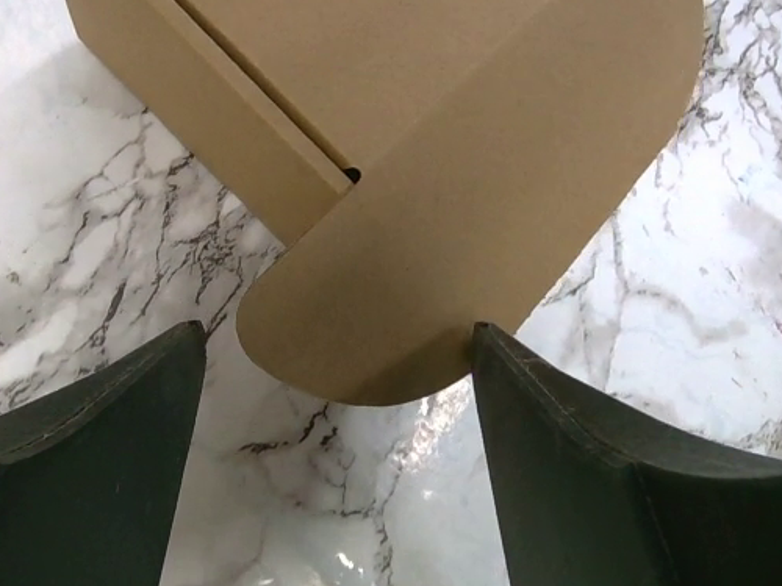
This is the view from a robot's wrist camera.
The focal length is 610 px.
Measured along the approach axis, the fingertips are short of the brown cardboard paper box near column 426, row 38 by 57mm.
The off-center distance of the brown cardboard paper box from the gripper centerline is 22mm to the right.
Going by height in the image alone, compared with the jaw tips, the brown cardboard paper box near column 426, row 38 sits higher.
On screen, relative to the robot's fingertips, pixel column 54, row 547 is lower.
